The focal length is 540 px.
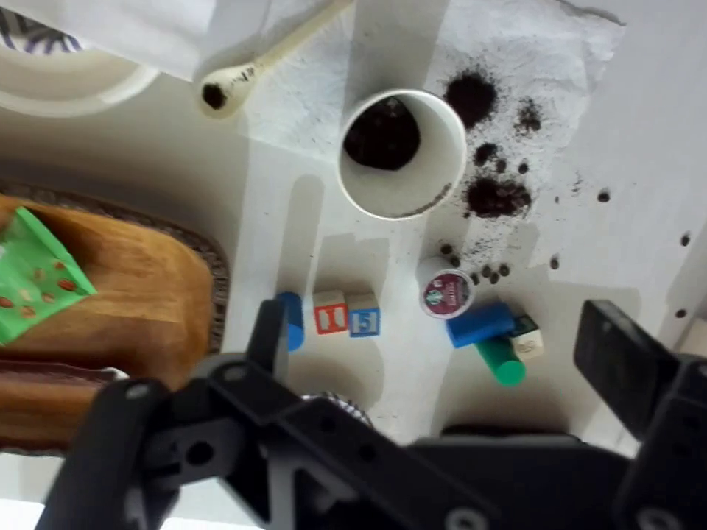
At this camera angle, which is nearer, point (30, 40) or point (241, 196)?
point (30, 40)

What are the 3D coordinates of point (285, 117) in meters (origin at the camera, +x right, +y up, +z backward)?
(-0.057, 0.123, -0.447)

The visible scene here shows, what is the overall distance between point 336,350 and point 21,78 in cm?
35.8

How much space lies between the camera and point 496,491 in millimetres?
85

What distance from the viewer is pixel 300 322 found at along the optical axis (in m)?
0.47

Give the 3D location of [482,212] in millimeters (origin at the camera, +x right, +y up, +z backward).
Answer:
(117, 48, -501)

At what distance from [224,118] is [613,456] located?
1.335 feet

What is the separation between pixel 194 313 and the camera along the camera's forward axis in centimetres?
48.1

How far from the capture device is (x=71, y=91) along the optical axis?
407 mm

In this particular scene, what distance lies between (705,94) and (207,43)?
0.43 meters

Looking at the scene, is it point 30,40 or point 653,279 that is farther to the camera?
point 653,279

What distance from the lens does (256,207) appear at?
476 millimetres

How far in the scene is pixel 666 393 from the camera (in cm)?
10.5

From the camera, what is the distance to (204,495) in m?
0.60

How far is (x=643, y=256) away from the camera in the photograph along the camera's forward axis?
0.54m

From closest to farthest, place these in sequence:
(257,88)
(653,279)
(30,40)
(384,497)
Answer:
(384,497) → (30,40) → (257,88) → (653,279)

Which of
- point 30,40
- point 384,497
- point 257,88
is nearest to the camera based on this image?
point 384,497

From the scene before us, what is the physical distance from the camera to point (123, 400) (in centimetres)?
10.3

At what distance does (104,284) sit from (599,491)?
0.46m

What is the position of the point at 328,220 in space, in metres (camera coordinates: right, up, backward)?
(-0.023, 0.040, -0.489)

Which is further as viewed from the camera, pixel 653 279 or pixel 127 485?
pixel 653 279

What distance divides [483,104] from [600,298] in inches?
9.37

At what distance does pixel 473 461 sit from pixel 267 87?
0.40 meters
